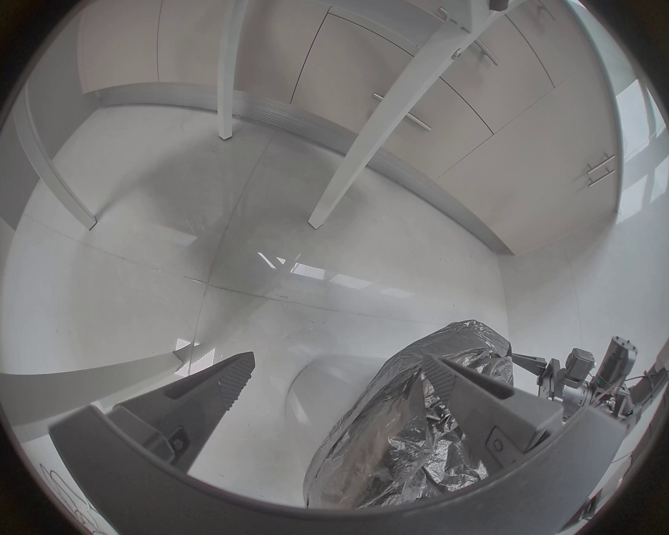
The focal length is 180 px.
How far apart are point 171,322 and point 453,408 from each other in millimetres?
353

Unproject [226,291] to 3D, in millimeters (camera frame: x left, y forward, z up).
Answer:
(181, 274, -41)

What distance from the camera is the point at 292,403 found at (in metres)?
0.26

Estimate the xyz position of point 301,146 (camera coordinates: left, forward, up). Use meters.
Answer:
(0.093, 0.450, 0.343)

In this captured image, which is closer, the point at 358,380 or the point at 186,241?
the point at 186,241

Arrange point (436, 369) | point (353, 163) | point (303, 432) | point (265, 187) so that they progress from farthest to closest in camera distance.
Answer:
point (265, 187) → point (303, 432) → point (353, 163) → point (436, 369)

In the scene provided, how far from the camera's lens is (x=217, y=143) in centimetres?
34.3

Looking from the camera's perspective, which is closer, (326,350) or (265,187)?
(326,350)

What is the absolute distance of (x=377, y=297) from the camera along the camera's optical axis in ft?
1.31

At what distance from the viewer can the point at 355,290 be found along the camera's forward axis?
0.38 metres

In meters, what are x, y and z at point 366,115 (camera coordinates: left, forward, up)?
(-0.076, 0.339, 0.352)

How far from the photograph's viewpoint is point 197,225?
0.28m

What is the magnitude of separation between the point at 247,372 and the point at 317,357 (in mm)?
244

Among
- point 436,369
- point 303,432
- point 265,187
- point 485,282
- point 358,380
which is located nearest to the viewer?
point 436,369

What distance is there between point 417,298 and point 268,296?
1.221 ft

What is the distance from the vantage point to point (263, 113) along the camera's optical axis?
1.263 feet

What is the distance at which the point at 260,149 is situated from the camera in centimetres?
38.9

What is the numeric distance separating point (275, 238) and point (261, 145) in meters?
0.28

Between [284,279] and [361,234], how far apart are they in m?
0.22

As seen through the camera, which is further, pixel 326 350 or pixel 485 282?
pixel 485 282

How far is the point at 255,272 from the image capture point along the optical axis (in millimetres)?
305

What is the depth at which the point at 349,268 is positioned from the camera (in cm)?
39.0

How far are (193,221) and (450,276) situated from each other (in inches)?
28.59
